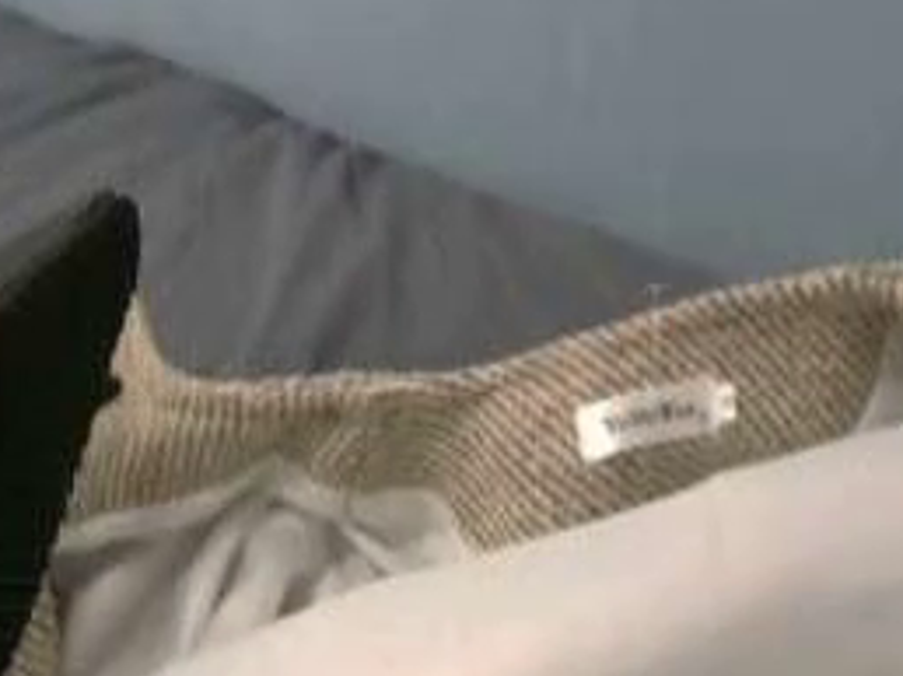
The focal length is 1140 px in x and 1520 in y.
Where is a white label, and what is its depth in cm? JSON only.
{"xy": [642, 418], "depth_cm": 41.3}
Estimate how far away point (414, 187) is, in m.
0.79
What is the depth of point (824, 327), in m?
0.42
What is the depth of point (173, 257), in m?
0.73
